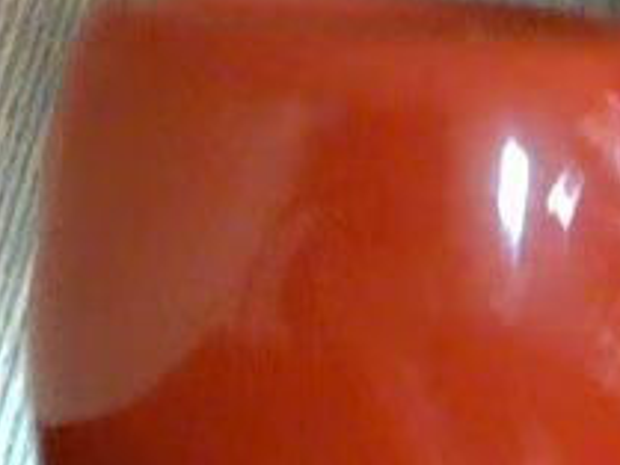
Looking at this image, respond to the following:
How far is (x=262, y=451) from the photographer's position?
0.256 ft

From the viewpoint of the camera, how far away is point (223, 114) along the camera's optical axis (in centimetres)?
7.7

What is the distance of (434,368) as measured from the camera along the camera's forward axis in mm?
76

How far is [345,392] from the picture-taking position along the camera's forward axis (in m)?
0.076

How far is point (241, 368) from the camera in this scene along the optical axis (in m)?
0.077

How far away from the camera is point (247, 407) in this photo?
0.078m

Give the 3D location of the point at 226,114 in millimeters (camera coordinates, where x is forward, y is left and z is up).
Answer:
(77, 7, 10)

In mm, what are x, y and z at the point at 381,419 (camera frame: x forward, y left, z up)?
(76, -6, -14)

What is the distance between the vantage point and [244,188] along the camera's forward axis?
7.7 centimetres

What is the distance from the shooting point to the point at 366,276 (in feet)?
0.245

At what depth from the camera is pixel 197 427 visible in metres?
0.080
